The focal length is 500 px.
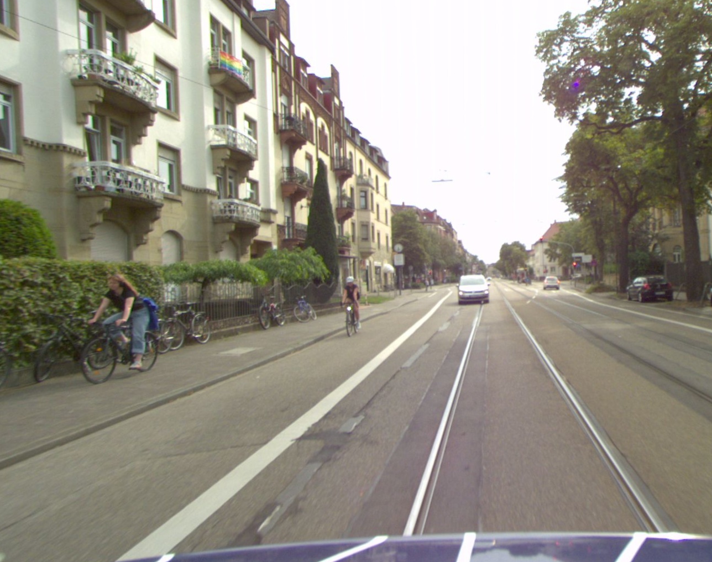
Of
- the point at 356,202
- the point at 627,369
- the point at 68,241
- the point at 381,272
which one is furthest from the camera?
the point at 381,272

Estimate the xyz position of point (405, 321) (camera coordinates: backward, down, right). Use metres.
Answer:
(-19.39, 1.57, 2.08)

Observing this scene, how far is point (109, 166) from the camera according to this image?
58.6 feet

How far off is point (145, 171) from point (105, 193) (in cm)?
374

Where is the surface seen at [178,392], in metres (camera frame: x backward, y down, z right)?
(-8.65, 1.73, -2.58)

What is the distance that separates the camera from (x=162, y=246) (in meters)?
23.0

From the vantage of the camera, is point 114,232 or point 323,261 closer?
point 114,232

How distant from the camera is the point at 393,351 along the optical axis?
37.8 ft

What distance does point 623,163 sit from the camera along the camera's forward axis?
74.6 feet

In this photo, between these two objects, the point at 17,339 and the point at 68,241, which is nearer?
the point at 17,339

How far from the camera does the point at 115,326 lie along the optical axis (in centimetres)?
952

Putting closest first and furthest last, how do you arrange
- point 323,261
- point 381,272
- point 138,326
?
1. point 138,326
2. point 323,261
3. point 381,272

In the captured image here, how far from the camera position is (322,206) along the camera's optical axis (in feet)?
82.7

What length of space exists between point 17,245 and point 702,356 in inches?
486

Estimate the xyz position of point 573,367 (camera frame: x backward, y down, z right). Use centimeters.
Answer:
(-799, 149, 375)

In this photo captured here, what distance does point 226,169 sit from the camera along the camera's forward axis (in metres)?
26.8

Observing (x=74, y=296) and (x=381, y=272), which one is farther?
(x=381, y=272)

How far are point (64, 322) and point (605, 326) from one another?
41.8 feet

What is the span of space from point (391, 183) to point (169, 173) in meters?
46.5

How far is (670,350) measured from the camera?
9084 millimetres

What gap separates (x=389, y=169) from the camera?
68600 mm

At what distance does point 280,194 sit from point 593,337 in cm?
2520

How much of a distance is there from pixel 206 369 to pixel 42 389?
8.06 ft
